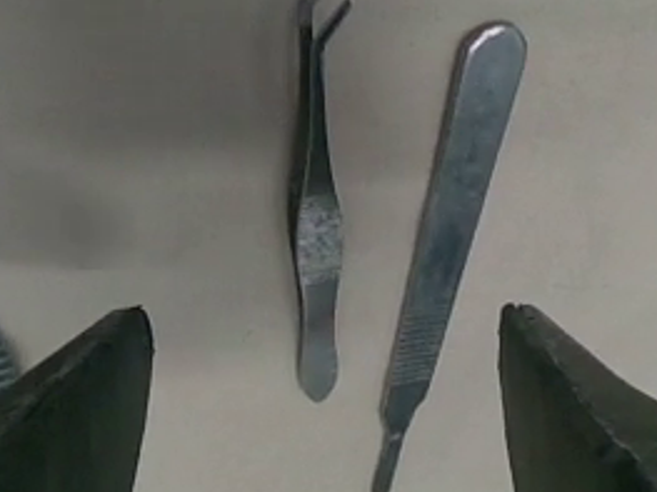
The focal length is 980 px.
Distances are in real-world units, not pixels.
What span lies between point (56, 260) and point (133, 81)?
36mm

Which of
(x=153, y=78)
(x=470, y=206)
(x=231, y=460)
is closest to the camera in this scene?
(x=153, y=78)

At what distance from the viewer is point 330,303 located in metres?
0.18

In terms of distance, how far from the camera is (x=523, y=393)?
12.8 cm

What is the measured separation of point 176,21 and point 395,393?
0.328ft

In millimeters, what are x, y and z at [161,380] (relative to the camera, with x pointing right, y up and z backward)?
(-31, -25, -186)

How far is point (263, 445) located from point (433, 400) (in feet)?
0.12

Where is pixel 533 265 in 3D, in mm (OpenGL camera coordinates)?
(40, -4, -188)

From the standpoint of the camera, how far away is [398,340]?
19.3cm

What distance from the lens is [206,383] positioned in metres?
0.19

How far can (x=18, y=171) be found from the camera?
0.478 feet

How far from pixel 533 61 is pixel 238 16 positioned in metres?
0.05

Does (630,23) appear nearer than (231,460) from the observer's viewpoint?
Yes

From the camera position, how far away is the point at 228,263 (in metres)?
0.17

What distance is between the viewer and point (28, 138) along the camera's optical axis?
142mm

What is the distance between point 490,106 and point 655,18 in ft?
0.10

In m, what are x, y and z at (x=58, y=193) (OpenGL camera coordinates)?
(-0.041, 0.008, -0.150)

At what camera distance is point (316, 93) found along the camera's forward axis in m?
0.15

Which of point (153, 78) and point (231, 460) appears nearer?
point (153, 78)

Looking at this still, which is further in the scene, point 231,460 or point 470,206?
point 231,460

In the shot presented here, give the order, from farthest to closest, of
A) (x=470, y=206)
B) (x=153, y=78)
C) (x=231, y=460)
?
(x=231, y=460) > (x=470, y=206) > (x=153, y=78)

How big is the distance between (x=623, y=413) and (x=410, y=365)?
0.10m

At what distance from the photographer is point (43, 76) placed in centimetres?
13.6
